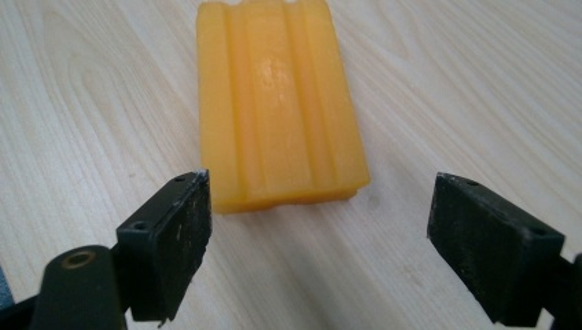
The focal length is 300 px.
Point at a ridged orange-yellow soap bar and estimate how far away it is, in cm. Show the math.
Pixel: (283, 157)
Endpoints: (199, 110), (348, 91)
Size in pixels = sqrt((348 - 199)^2 + (110 - 91)^2) = 150 px
Physical size: about 7.1 cm
Depth = focal length * physical size / size in pixels = 300 * 7.1 / 150 = 14.2 cm
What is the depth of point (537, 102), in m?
0.191
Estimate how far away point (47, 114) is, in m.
0.161
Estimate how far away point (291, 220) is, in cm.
15.3
